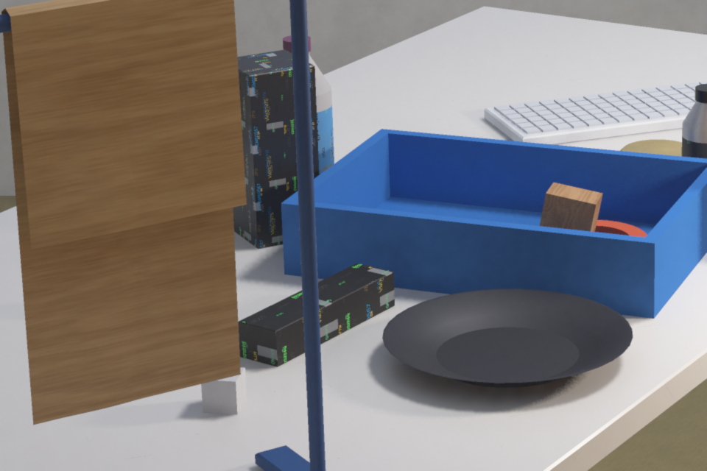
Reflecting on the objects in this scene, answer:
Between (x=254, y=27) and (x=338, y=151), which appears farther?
(x=254, y=27)

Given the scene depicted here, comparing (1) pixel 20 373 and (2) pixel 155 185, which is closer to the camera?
(2) pixel 155 185

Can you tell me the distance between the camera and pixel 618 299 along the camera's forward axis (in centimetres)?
221.4

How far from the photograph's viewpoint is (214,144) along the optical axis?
172.3cm

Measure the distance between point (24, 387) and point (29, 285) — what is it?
0.413 meters

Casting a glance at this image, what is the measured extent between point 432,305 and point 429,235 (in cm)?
9.7

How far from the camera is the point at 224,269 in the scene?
1.784 metres

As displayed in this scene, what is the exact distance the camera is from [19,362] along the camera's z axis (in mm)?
2157

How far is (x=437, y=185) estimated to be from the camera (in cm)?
253.0

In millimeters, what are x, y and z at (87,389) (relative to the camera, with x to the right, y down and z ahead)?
(-198, 115, 1754)

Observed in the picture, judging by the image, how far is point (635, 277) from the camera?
220.0 centimetres

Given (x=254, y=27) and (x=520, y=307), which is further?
(x=254, y=27)

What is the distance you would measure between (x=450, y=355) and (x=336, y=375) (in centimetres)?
10.7

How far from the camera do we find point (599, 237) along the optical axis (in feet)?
7.223

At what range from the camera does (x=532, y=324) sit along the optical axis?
218.7cm

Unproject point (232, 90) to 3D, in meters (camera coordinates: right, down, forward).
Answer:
(-0.088, -0.106, 1.719)

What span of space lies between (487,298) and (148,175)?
0.591m
